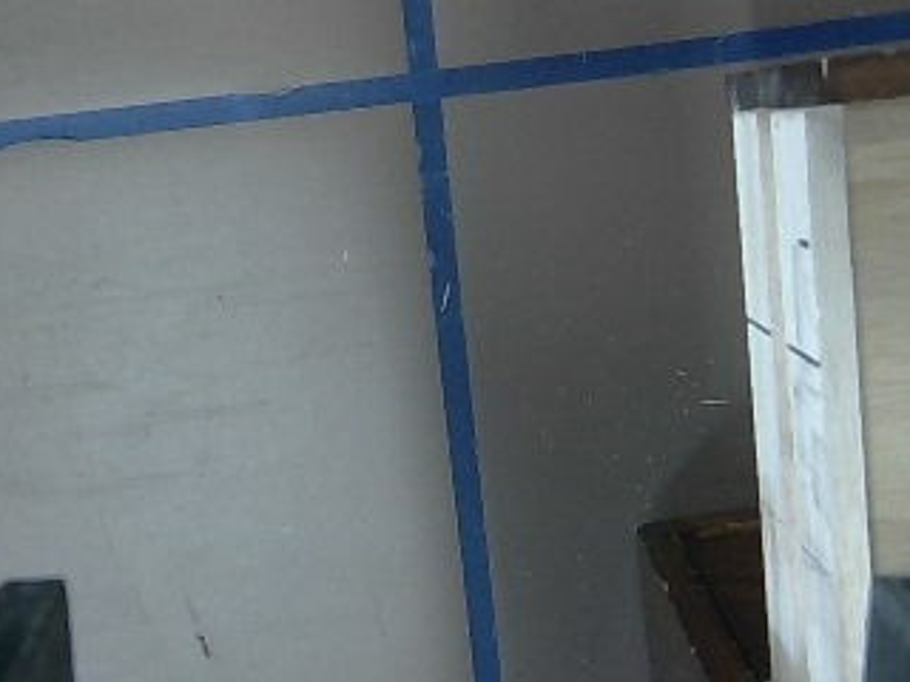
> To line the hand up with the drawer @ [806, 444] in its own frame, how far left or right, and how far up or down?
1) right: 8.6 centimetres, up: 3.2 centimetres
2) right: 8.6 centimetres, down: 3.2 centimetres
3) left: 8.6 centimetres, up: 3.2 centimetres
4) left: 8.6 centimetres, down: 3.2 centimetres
2)
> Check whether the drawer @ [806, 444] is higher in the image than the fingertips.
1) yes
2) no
1)
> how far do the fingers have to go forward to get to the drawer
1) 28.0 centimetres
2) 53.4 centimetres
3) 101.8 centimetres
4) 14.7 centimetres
4)
